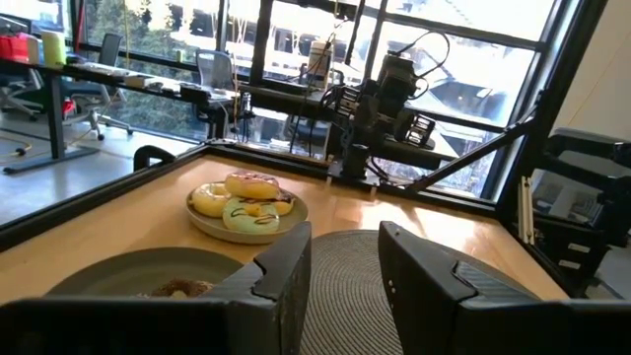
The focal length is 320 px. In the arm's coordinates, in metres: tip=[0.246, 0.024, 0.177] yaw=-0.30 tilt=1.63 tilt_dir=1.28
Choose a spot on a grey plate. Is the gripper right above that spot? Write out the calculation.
Grey plate: pixel (130, 274)
Going straight down, the gripper lands: below the picture
Error right in the picture ~ -0.175 m
Error up in the picture ~ 0.190 m
Picture right, in the arm's axes = (cos(yaw), sin(yaw)) = (cos(-0.30), sin(-0.30)) = (0.955, -0.296)
Picture up, in the arm's axes = (-sin(yaw), cos(yaw)) = (0.296, 0.955)
Move = error right * picture right + error up * picture up = -0.175 * (0.955, -0.296) + 0.190 * (0.296, 0.955) = (-0.111, 0.233) m
New position = tip + move = (0.246, 0.024) + (-0.111, 0.233) = (0.135, 0.257) m
Length of the move = sqrt((-0.111)**2 + 0.233**2) = 0.258 m
Lined up (within 0.02 m)? 0.258 >= 0.02, so no
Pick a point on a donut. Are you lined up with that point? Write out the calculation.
Donut: pixel (250, 185)
Going straight down, the gripper lands: below the picture
Error right in the picture ~ -0.092 m
Error up in the picture ~ 0.358 m
Picture right, in the arm's axes = (cos(yaw), sin(yaw)) = (cos(-0.30), sin(-0.30)) = (0.955, -0.296)
Picture up, in the arm's axes = (-sin(yaw), cos(yaw)) = (0.296, 0.955)
Move = error right * picture right + error up * picture up = -0.092 * (0.955, -0.296) + 0.358 * (0.296, 0.955) = (0.018, 0.369) m
New position = tip + move = (0.246, 0.024) + (0.018, 0.369) = (0.264, 0.393) m
Length of the move = sqrt(0.018**2 + 0.369**2) = 0.369 m
Lined up (within 0.02 m)? 0.369 >= 0.02, so no
